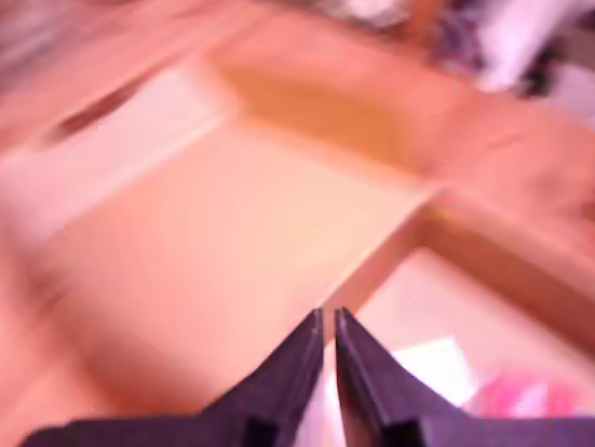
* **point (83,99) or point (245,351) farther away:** point (83,99)
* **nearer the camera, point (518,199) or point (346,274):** point (346,274)
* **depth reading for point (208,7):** 56 centimetres
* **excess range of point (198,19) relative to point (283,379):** 45 centimetres
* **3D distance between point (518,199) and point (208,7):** 40 centimetres
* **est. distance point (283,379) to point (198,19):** 53 centimetres
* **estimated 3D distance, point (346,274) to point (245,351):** 7 centimetres
